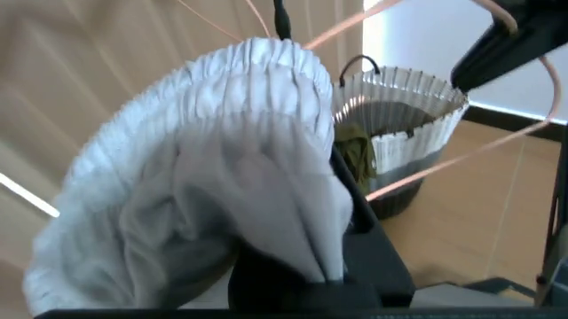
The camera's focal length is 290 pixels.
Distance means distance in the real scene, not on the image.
A straight line from pixel (x=31, y=219) to pixel (x=315, y=23) would be 91.3 cm long.
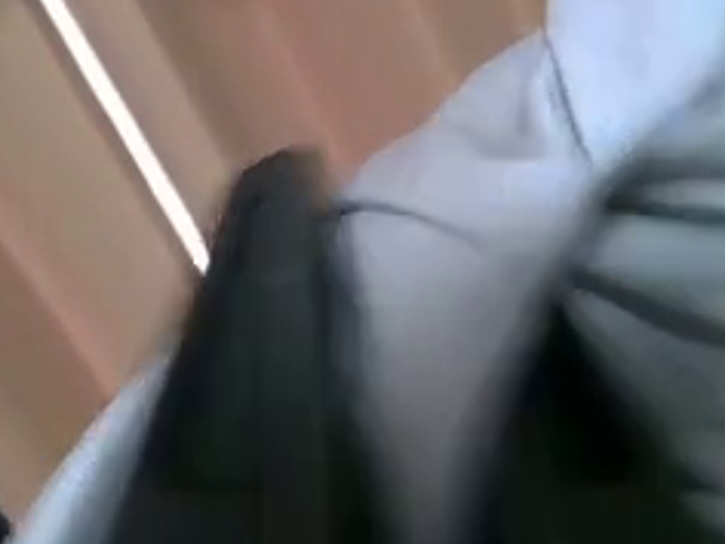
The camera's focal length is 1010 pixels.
A straight line from pixel (x=16, y=474) to pixel (x=278, y=106) would be 32.7 cm long.
